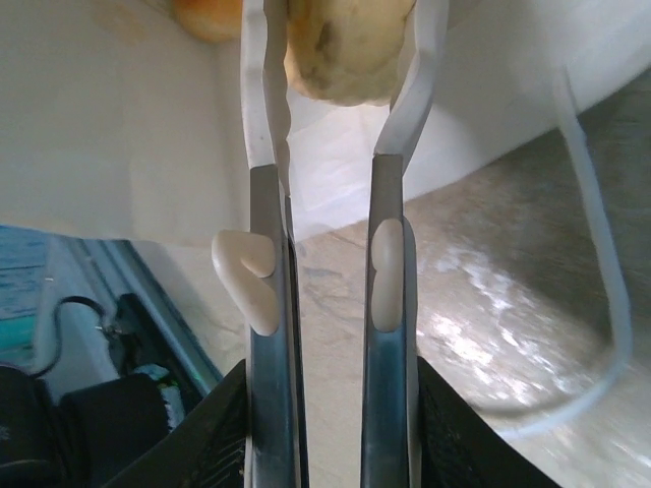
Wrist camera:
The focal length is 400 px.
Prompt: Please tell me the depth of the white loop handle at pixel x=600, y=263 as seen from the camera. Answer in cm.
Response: That's 11.7 centimeters.

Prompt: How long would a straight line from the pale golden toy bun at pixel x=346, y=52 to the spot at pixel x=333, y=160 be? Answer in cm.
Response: About 6.4 centimeters apart.

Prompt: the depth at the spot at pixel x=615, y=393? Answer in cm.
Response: 11.6 centimeters, roughly.

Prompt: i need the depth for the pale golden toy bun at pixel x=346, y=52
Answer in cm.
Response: Maybe 12.1 centimeters.

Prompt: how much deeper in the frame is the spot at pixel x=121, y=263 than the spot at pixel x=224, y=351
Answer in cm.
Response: It's 9.8 centimeters deeper.

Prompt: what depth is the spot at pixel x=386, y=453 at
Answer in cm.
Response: I'd estimate 7.1 centimeters.

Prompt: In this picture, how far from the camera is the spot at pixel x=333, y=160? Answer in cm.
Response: The spot at pixel x=333, y=160 sits about 18.2 centimeters away.

